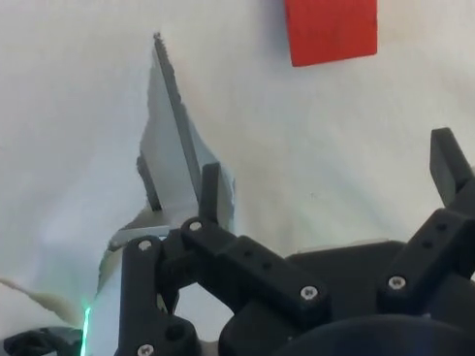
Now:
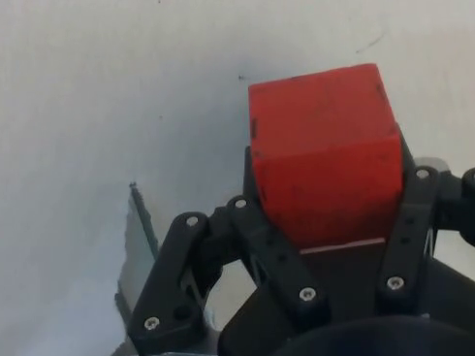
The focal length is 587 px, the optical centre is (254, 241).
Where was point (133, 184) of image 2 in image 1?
[157, 35]
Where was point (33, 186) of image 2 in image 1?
[55, 33]
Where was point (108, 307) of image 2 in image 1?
[128, 172]
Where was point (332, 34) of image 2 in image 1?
out of view
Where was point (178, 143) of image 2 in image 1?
out of view
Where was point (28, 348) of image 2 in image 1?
[51, 214]
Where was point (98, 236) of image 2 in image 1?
[120, 93]
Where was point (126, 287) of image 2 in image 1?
[147, 153]
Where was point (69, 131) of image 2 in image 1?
out of view
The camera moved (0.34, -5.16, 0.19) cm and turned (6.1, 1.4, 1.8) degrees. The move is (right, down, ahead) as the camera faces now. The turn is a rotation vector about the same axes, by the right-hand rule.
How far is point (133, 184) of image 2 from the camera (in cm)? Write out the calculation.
Same point in image 1: (157, 35)
Lens distortion: small
Without the rotation = (157, 35) rotated by (-6.1, -1.4, -1.8) degrees = (140, 105)
Shift in y = 105 − 184 = -79 px
Pixels from centre = 105 − 241 = -136 px
Depth = (focal length × move down − pixels from centre × move ahead) / shift = (587 × (-5.16) − (-136) × 0.19) / (-79) = (-3028.92 − (-25.84)) / (-79) = -3003.08 / (-79) = 38.0 cm
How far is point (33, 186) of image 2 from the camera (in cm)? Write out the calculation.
Same point in image 1: (55, 33)
Lens distortion: small
Without the rotation = (55, 33) rotated by (-6.1, -1.4, -1.8) degrees = (40, 106)
Shift in y = 106 − 186 = -80 px
Pixels from centre = 106 − 241 = -135 px
Depth = (focal length × move down − pixels from centre × move ahead) / shift = (587 × (-5.16) − (-135) × 0.19) / (-80) = (-3028.92 − (-25.65)) / (-80) = -3003.27 / (-80) = 37.5 cm
